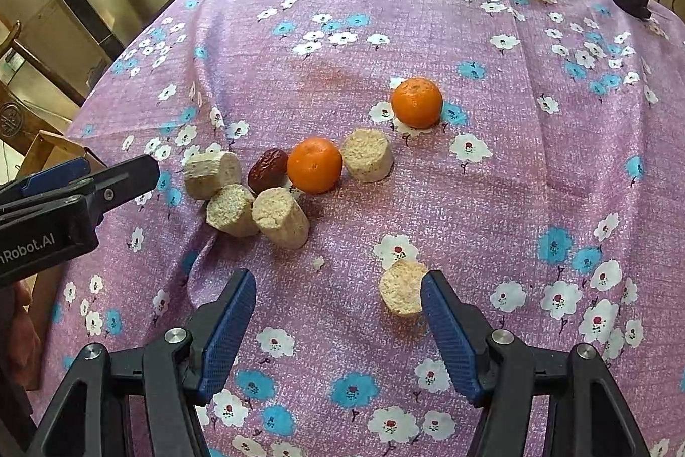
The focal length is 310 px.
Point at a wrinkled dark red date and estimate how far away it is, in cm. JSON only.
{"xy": [267, 174], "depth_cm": 19.1}
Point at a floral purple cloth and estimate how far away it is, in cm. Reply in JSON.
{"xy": [568, 192], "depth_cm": 15.6}
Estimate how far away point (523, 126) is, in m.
0.182
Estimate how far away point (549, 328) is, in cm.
12.7
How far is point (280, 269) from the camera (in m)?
0.175
